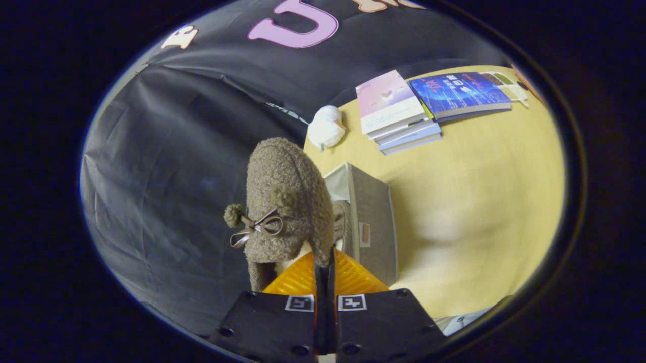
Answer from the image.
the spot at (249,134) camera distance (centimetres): 66.5
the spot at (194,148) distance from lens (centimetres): 47.9
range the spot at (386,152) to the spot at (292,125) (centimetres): 63.2
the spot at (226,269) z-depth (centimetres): 50.1
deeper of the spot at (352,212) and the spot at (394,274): spot at (394,274)
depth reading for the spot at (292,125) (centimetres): 84.8
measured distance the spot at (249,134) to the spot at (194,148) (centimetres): 27.0
